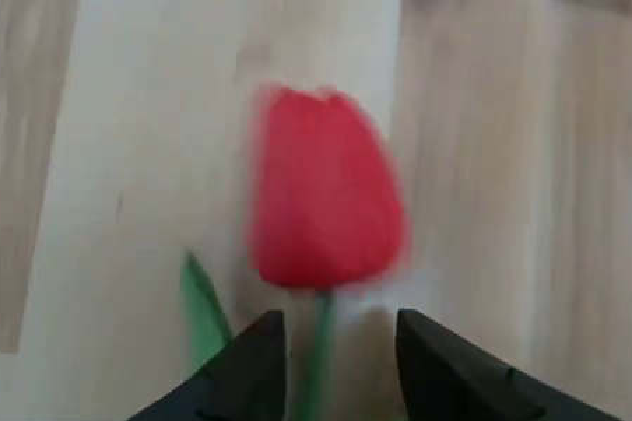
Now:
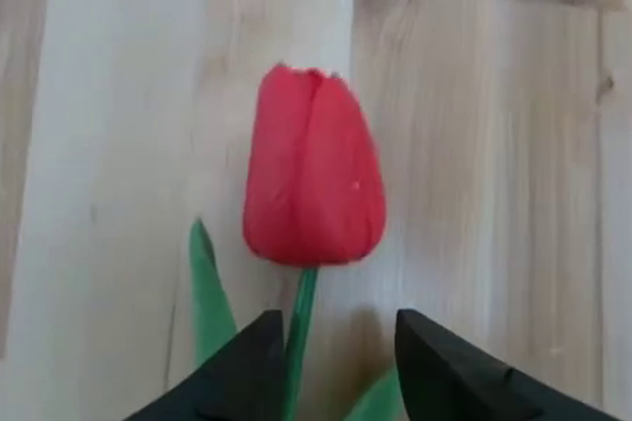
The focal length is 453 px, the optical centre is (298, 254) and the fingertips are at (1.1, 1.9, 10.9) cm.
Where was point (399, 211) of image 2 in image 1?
[436, 223]
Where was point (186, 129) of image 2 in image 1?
[222, 121]
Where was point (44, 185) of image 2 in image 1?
[69, 170]
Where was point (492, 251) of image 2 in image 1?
[535, 263]
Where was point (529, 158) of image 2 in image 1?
[575, 168]
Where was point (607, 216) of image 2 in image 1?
out of view
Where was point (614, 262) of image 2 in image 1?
out of view
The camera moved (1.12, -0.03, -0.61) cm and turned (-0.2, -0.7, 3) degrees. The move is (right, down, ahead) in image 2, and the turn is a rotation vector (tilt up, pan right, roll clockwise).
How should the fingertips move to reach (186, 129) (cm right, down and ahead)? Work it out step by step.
Same point in image 1: (222, 121)
Lens distortion: small
Without the rotation = (222, 121) rotated by (0.2, 0.7, -3) degrees = (221, 124)
Shift in x = 221 − 186 = 35 px
Pixels from centre = 221 − 298 = -77 px
Depth = (focal length × move right − pixels from centre × move ahead) / shift = (453 × 1.12 − (-77) × (-0.61)) / 35 = (507.36 − 46.97) / 35 = 460.39 / 35 = 13.2 cm
Right of the camera = (x − centre x) × depth / focal length = (186 − 298) × 13.2 / 453 = -3.3 cm
Down from the camera = (y − centre y) × depth / focal length = (129 − 254) × 13.2 / 453 = -3.6 cm
From the fingertips = (right, down, depth) − fingertips = (-3.3, -3.6, 13.2) − (1.1, 1.9, 10.9) = (-4.4, -5.5, 2.3) cm
Would closing now pinch that exact spot? no
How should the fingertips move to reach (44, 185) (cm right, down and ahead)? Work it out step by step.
Same point in image 1: (69, 170)
Lens distortion: small
Without the rotation = (69, 170) rotated by (0.2, 0.7, -3) degrees = (72, 181)
Shift in x = 72 − 44 = 28 px
Pixels from centre = 72 − 298 = -226 px
Depth = (focal length × move right − pixels from centre × move ahead) / shift = (453 × 1.12 − (-226) × (-0.61)) / 28 = (507.36 − 137.86) / 28 = 369.5 / 28 = 13.2 cm
Right of the camera = (x − centre x) × depth / focal length = (44 − 298) × 13.2 / 453 = -7.4 cm
Down from the camera = (y − centre y) × depth / focal length = (185 − 254) × 13.2 / 453 = -2.0 cm
From the fingertips = (right, down, depth) − fingertips = (-7.4, -2.0, 13.2) − (1.1, 1.9, 10.9) = (-8.5, -3.9, 2.3) cm
Would closing now pinch that exact spot? no
